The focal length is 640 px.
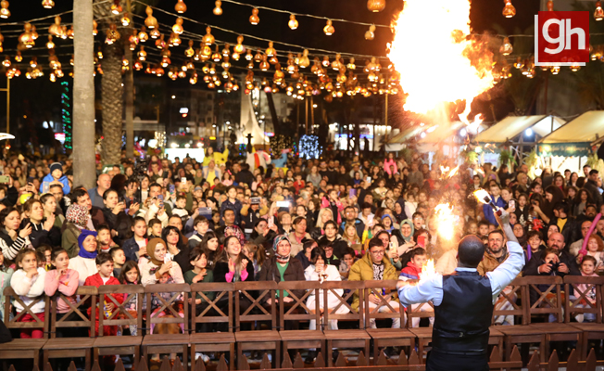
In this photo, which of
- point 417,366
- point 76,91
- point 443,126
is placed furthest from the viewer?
point 443,126

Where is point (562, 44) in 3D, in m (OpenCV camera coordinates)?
(6.26, -3.37, 15.38)

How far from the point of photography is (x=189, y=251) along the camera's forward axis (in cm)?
912

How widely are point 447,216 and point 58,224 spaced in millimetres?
6630

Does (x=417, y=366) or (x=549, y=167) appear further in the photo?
(x=549, y=167)

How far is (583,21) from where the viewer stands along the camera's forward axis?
16562mm

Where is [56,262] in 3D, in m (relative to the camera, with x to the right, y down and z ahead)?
(-2.92, 0.91, 7.62)

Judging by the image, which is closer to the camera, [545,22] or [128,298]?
[128,298]

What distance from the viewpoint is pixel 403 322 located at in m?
7.93

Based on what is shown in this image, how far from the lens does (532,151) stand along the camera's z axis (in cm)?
2569

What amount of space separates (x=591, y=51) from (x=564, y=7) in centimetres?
1825

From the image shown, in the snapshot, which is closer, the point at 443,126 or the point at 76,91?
the point at 76,91

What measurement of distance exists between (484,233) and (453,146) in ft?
66.4

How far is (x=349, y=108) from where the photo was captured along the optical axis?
2367 inches

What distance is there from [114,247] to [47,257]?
0.82m

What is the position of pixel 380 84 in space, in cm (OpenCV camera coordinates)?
(360, -462, 2944)

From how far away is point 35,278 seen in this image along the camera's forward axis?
7.39 m

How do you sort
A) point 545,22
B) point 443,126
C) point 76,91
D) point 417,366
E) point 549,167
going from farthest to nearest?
point 443,126 > point 549,167 > point 545,22 > point 76,91 > point 417,366

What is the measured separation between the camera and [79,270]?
8.20m

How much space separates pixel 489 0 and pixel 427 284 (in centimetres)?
2694

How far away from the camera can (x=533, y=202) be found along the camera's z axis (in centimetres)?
1360

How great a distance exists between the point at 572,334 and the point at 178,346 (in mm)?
4819

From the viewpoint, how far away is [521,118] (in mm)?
28219
